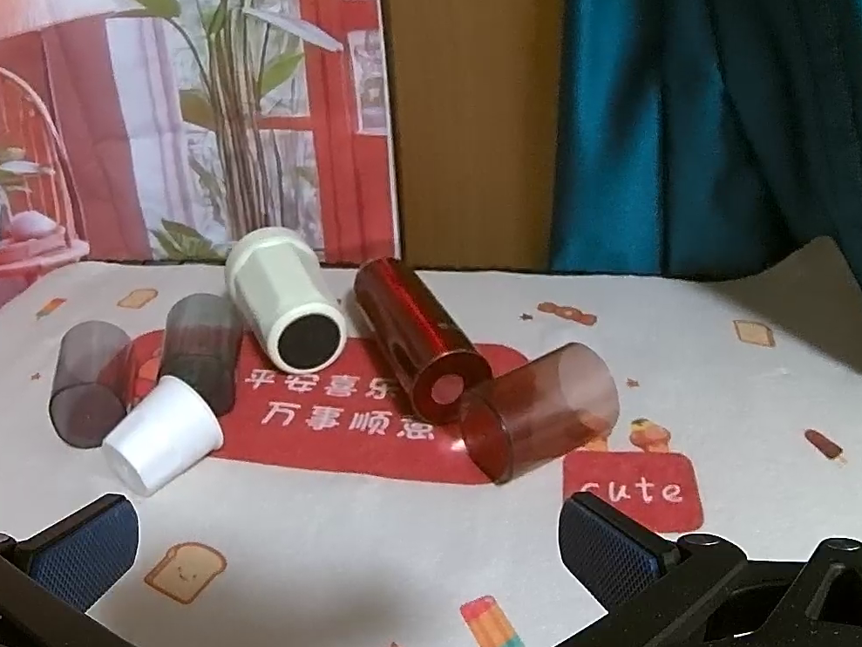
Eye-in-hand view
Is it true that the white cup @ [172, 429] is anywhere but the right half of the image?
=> Yes
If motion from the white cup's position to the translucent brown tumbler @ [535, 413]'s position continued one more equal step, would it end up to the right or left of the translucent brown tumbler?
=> Right
